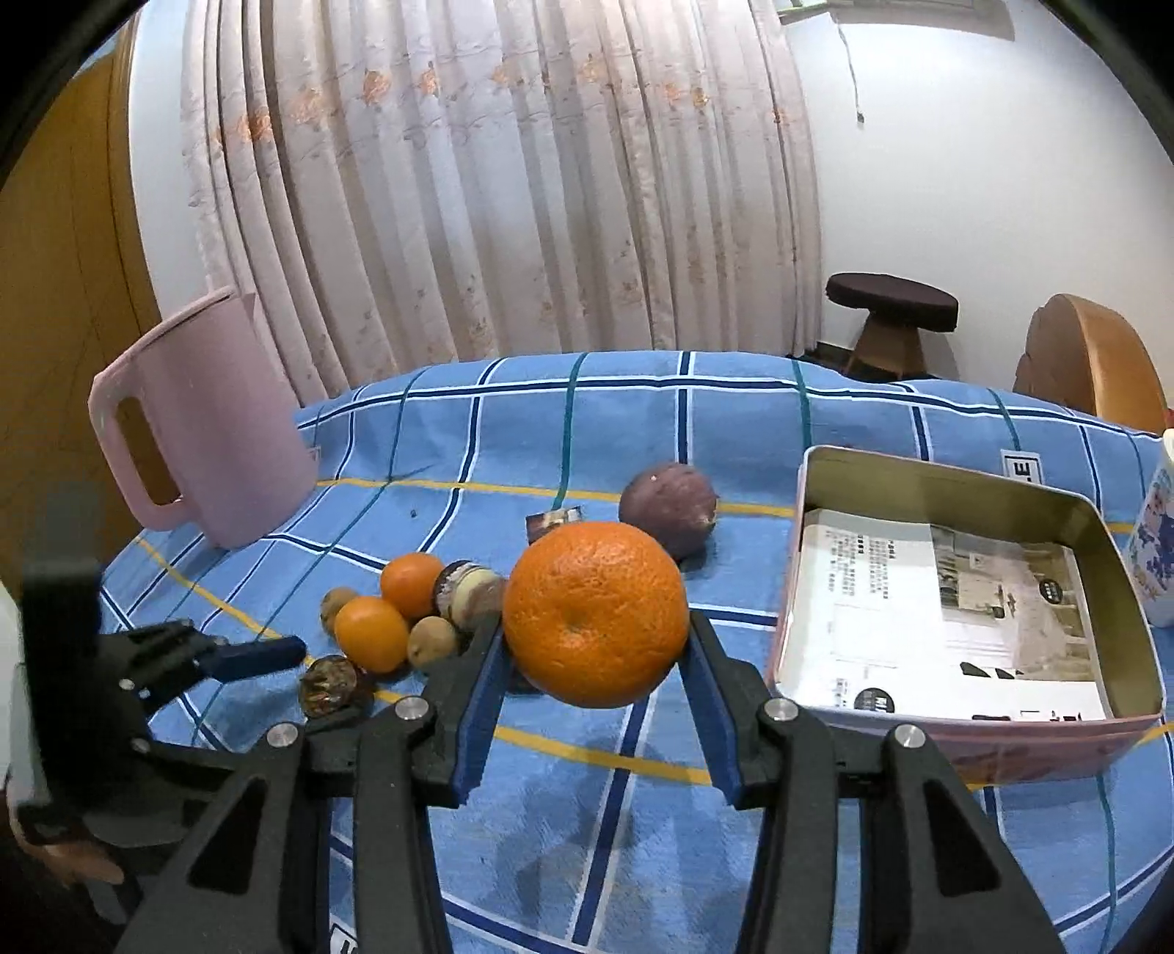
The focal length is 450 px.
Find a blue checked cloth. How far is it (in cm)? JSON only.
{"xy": [593, 836], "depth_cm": 12.9}
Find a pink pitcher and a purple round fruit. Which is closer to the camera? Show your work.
Pink pitcher: pixel (218, 409), depth ≈ 26.9 cm
Purple round fruit: pixel (670, 501), depth ≈ 21.3 cm
Compare the depths: 21.3 < 26.9
Closer: purple round fruit
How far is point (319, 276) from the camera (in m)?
0.745
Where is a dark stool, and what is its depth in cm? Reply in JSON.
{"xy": [902, 306], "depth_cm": 131.8}
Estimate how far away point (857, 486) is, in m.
0.218
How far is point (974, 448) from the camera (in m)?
0.201
